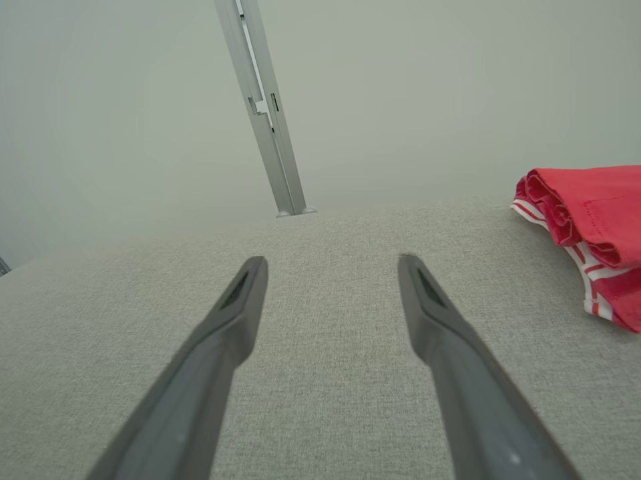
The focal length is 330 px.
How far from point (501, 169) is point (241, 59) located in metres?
0.575

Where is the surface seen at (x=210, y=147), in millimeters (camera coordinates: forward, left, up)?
(745, 250, 210)

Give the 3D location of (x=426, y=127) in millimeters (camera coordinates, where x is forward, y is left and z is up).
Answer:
(662, -213, 228)

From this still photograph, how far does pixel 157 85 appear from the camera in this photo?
2.260 feet

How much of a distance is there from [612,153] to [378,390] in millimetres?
749

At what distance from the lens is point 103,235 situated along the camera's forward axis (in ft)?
3.014

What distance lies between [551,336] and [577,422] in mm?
57

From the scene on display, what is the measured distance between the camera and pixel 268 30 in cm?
60.9

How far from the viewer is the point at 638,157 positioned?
0.636m

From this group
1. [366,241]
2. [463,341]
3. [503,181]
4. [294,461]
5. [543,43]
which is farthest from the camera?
[503,181]

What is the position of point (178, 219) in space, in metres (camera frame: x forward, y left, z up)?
(0.858, 0.371, 0.055)

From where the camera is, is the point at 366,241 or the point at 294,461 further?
the point at 366,241

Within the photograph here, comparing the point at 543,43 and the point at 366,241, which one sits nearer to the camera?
the point at 366,241

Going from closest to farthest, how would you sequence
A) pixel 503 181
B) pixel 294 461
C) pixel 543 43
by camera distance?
pixel 294 461 < pixel 543 43 < pixel 503 181

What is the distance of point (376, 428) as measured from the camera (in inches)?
7.41

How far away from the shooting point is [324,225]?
414mm

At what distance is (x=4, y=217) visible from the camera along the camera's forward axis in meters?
0.935

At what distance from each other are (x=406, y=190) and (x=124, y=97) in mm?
655

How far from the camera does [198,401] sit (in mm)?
63

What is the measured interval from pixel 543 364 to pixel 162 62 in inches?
31.06

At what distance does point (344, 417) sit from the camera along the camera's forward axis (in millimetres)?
198

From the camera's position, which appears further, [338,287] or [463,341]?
[338,287]

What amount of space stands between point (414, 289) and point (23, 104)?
103.5 cm
